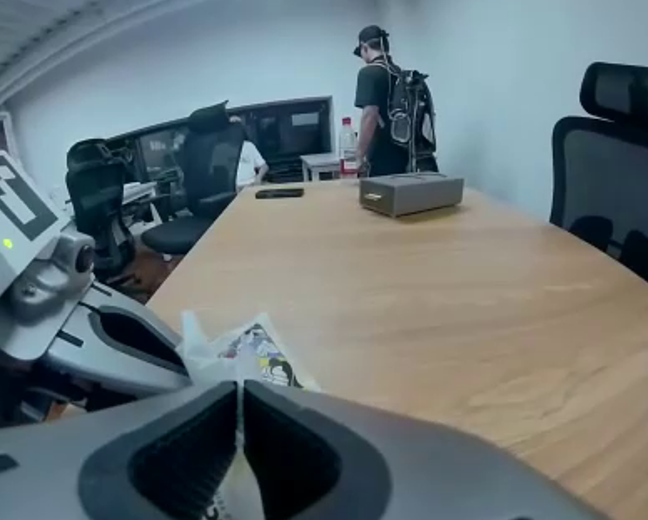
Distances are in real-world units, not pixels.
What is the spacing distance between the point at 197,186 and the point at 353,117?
1.968 meters

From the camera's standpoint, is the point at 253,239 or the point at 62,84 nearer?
the point at 253,239

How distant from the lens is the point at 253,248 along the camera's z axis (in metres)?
0.420

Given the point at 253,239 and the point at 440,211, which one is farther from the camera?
the point at 440,211

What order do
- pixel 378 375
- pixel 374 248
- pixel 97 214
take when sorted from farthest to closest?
pixel 97 214
pixel 374 248
pixel 378 375

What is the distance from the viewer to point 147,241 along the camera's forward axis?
47.16 inches

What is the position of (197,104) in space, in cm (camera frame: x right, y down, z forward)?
(-128.7, -176.6, 229.3)

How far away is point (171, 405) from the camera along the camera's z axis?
0.068m

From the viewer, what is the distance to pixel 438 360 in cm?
21.0

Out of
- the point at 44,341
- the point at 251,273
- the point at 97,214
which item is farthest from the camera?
the point at 97,214

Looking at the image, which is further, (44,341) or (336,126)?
(336,126)

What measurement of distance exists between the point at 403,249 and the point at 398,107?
3.945ft

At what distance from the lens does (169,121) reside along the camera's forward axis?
7.556 ft

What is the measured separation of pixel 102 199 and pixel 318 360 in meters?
1.607

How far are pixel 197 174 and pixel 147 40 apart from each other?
2213mm

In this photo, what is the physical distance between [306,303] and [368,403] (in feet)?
0.434

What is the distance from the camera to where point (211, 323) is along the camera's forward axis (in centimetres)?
24.0

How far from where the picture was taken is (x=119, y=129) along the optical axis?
2198 mm

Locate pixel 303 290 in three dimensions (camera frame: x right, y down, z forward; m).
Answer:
(-0.024, 0.036, 0.306)

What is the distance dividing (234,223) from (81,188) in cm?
112.7

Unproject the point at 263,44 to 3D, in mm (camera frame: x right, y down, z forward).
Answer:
(-470, -2246, 2117)

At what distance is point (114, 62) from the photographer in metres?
1.812

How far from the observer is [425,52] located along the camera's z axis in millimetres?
1999
